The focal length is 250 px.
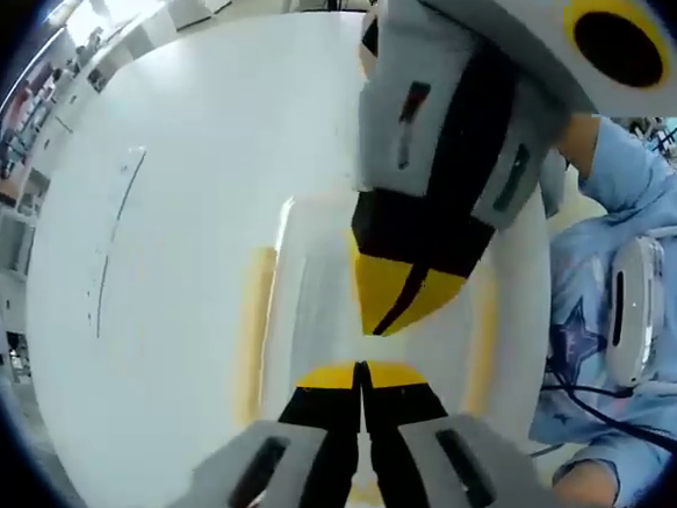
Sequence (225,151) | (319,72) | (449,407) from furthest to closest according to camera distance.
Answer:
(319,72) → (225,151) → (449,407)

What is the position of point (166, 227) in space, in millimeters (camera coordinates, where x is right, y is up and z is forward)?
(-199, 29, 231)

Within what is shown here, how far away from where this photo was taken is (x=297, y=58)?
0.293m

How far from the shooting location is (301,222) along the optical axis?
0.224m

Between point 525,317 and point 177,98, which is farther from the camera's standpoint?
point 177,98

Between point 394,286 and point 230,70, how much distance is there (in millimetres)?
435

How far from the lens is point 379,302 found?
9.2 centimetres

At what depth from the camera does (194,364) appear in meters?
0.195

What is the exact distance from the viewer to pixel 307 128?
9.92 inches

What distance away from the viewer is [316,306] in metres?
0.206

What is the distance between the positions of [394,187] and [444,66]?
0.135 ft

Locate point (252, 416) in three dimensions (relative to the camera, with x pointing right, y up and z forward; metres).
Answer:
(-0.083, -0.151, 0.182)

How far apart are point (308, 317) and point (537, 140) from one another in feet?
0.650

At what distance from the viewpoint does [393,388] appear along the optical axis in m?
0.077

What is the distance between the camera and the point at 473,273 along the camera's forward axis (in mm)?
206

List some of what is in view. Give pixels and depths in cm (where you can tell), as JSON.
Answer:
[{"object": "white table", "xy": [187, 144], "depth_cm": 25.9}, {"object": "clear storage box", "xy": [315, 283]}, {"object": "blue shirt", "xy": [593, 352]}, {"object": "yellow latch", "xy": [256, 323], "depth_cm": 20.4}]

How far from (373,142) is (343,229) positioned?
158mm

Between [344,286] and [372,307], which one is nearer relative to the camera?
[372,307]
